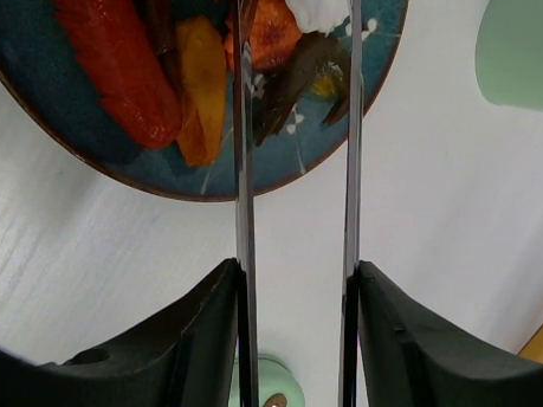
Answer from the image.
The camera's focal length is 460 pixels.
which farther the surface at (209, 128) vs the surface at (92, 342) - the surface at (92, 342)
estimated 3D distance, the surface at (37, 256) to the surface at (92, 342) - 6.0 cm
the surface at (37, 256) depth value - 22.4 cm
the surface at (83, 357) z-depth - 7.5 cm
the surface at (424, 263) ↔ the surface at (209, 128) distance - 26.3 cm
